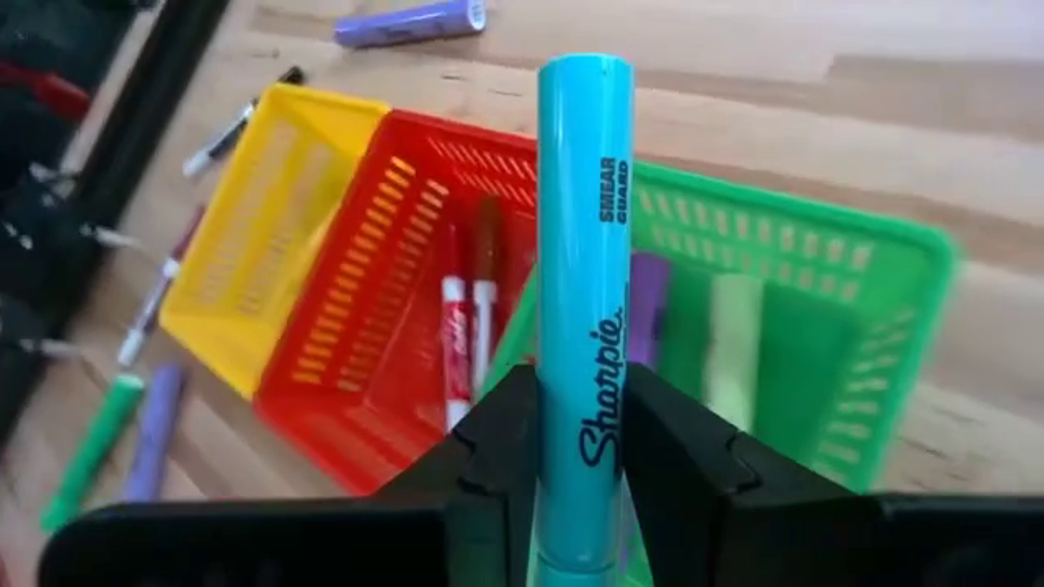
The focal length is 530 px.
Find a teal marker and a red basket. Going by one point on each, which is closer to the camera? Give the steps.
Teal marker: pixel (584, 82), depth ≈ 8.8 cm
Red basket: pixel (349, 393), depth ≈ 27.0 cm
Depths: 8.8 < 27.0
Answer: teal marker
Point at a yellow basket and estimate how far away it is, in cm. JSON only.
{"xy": [310, 131], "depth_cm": 32.3}
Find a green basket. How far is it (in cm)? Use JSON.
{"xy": [853, 268], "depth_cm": 15.8}
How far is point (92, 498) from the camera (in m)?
0.381
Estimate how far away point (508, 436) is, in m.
0.073
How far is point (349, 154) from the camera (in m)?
0.330
